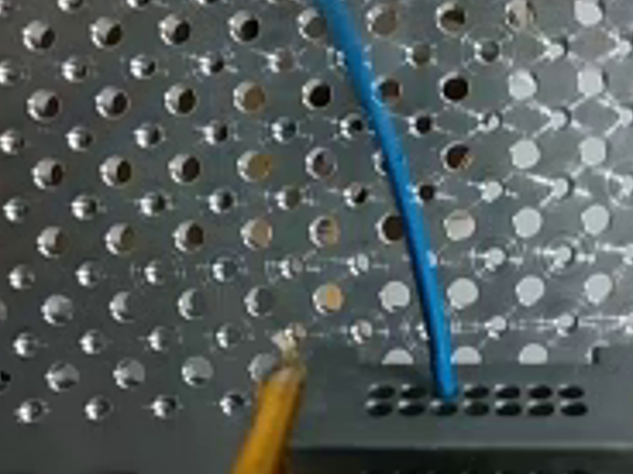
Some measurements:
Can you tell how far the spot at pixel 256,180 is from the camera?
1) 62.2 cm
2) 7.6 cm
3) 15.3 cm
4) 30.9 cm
4)
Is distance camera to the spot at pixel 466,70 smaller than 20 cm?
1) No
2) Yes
1)
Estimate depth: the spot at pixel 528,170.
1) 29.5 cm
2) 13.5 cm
1)
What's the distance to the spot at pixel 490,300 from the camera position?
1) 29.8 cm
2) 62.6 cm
1)
